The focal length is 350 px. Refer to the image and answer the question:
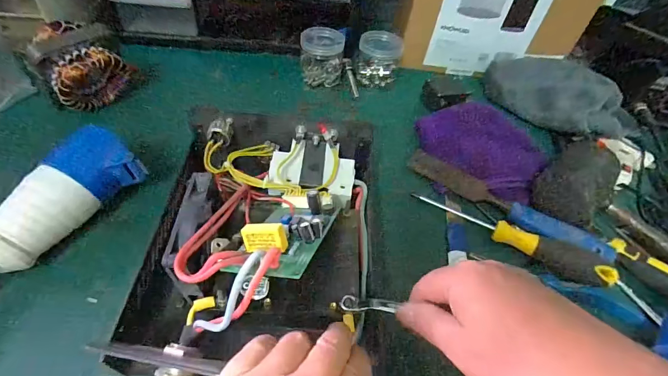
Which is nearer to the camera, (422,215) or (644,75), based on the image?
(422,215)

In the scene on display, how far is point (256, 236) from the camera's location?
0.22m

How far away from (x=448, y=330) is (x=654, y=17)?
0.60 m

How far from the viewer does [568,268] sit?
35.3 centimetres

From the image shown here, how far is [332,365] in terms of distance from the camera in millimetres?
179

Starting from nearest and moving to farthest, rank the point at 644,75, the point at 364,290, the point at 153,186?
the point at 364,290 < the point at 153,186 < the point at 644,75

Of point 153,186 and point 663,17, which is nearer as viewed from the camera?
point 153,186

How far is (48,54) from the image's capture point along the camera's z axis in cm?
38.1

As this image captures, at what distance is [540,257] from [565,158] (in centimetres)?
13.8

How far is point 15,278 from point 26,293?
1.5cm

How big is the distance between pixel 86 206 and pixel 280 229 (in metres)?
0.21

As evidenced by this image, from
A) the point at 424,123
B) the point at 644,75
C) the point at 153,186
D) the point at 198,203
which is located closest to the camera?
the point at 198,203

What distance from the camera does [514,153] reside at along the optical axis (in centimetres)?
43.8

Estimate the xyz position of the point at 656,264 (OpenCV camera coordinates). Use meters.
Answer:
(0.324, 0.077, 0.353)

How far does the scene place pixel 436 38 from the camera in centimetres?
54.6

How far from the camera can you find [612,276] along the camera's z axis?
0.33 metres

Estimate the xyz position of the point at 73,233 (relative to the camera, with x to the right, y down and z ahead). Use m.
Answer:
(-0.242, 0.042, 0.326)

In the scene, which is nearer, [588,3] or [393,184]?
[393,184]

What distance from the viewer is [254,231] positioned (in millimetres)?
223

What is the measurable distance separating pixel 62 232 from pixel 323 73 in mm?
371

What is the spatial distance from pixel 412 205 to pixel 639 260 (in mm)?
234

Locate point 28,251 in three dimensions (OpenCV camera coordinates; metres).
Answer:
(-0.252, 0.052, 0.290)

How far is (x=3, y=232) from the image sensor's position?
0.28 m
